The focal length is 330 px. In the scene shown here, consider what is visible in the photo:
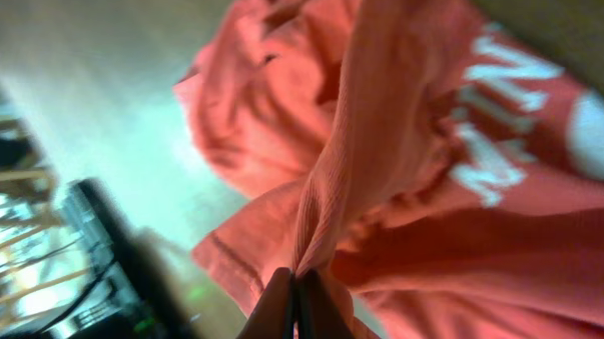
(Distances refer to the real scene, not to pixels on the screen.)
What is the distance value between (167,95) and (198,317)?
23.2cm

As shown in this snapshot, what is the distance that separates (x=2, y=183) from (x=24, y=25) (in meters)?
1.681

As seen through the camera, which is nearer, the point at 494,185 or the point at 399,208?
the point at 494,185

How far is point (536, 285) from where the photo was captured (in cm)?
17.2

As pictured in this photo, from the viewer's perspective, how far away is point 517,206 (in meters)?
0.180

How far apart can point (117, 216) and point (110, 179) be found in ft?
0.150

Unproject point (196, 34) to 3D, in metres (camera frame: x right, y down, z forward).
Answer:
(-0.095, -0.122, 0.288)

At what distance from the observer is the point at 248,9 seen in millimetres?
216

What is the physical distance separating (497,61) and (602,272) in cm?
11.9

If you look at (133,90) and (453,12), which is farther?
(133,90)

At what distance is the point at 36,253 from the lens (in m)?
2.035

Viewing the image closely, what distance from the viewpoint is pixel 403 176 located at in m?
0.187

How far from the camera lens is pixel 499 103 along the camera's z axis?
0.182 metres

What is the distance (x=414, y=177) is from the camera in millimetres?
196

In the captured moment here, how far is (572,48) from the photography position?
167mm

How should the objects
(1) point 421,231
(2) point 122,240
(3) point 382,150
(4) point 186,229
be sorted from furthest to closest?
(2) point 122,240 → (4) point 186,229 → (1) point 421,231 → (3) point 382,150

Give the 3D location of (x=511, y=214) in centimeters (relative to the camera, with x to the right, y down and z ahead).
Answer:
(11.7, 2.5, 18.3)

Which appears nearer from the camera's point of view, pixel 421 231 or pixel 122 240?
pixel 421 231

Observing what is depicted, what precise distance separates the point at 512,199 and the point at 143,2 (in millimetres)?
356

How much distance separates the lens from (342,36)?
20.4 cm

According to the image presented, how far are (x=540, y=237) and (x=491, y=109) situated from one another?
0.244 ft

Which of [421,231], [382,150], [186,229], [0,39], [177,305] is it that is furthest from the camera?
[0,39]

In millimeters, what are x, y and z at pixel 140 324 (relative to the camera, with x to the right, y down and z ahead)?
(-167, 161, 333)
